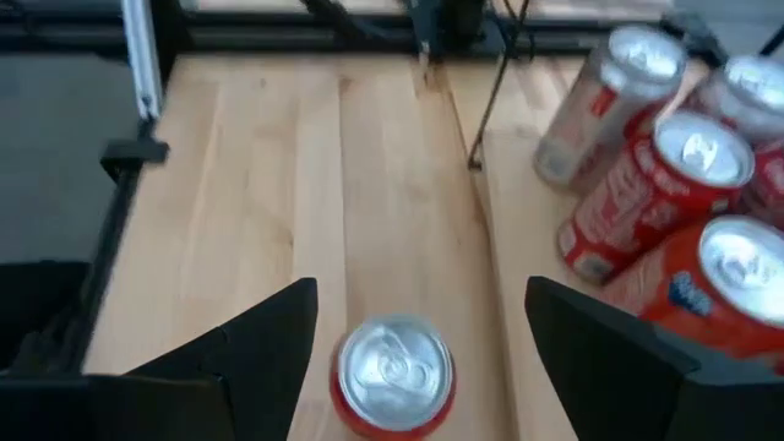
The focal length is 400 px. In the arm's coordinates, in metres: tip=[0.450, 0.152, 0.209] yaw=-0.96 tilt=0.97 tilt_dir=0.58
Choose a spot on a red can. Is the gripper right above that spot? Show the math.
Red can: at (679, 175)
Spot straight below the gripper: (400, 378)
Offset right in the picture ~ 0.149 m
Offset up in the picture ~ 0.097 m
Picture right, in the arm's axes = (cos(yaw), sin(yaw)) = (cos(-0.96), sin(-0.96)) = (0.574, -0.819)
Picture up, in the arm's axes = (-sin(yaw), cos(yaw)) = (0.819, 0.574)
Move = offset right * picture right + offset up * picture up = 0.149 * (0.574, -0.819) + 0.097 * (0.819, 0.574) = (0.165, -0.066) m
Target = tip + move = (0.450, 0.152) + (0.165, -0.066) = (0.615, 0.086) m
Length of the move = sqrt(0.165**2 + (-0.066)**2) = 0.178 m
Lined up (within 0.02 m)? 0.178 >= 0.02, so no
